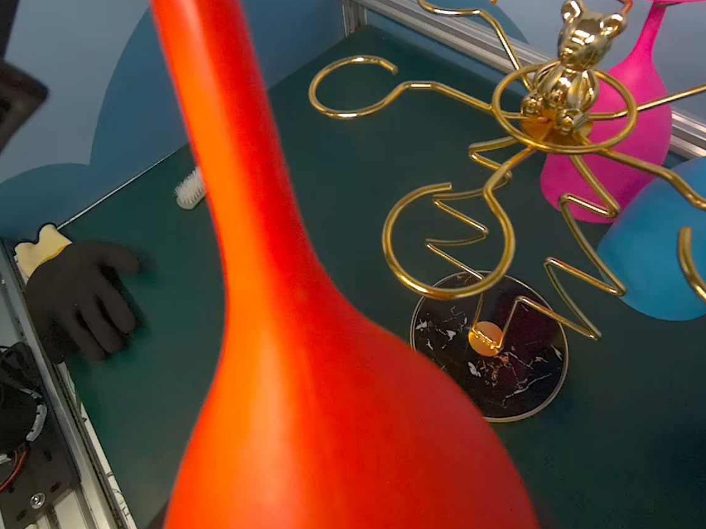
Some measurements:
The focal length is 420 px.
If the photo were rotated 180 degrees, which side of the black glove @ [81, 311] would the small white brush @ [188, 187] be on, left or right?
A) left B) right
A

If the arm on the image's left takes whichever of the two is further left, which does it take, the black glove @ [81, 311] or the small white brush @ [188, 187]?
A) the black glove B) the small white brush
A

